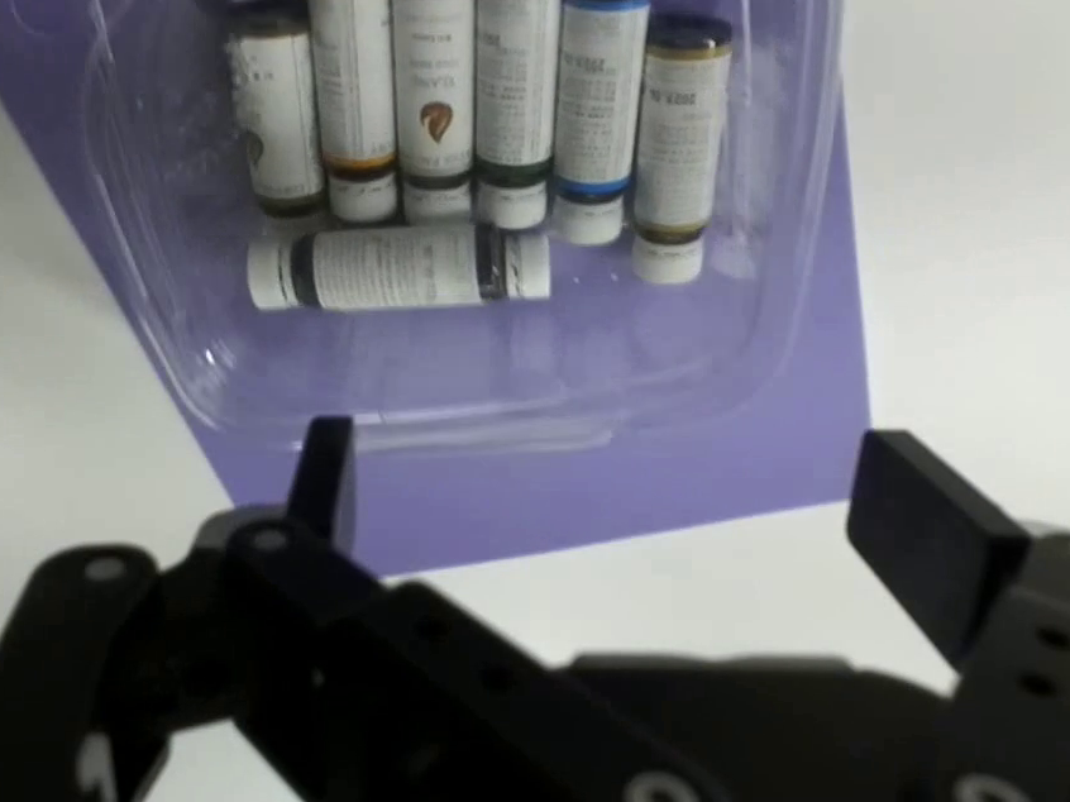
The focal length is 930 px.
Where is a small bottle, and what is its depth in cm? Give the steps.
Location: (409, 266)
Edge pixels: (248, 275), (549, 261)
Size in pixels = sqrt((549 - 248)^2 + (275 - 261)^2) = 301 px
Real size ≈ 9.8 cm
Distance = focal length * real size / size in pixels = 930 * 9.8 / 301 = 30.3 cm
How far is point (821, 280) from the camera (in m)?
0.321
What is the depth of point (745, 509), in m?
0.382
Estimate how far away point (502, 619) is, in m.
0.433
